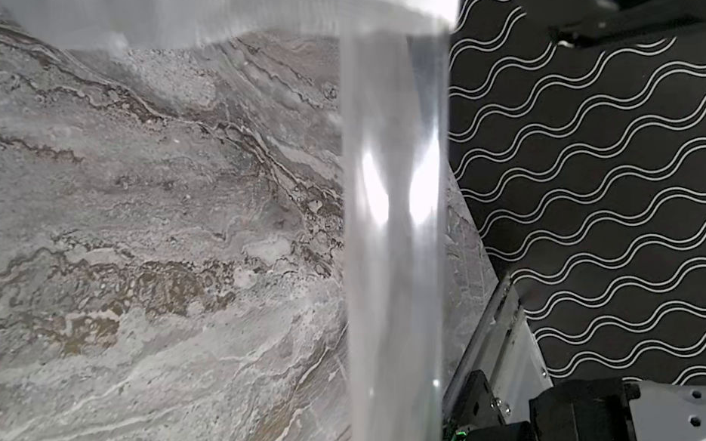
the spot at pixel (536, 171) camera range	0.610m.
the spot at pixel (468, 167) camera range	0.654m.
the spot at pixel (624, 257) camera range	0.581m.
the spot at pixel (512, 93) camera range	0.599m.
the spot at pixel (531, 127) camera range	0.598m.
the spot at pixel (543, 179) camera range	0.607m.
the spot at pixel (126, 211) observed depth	0.258m.
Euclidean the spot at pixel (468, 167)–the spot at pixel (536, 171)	0.088m.
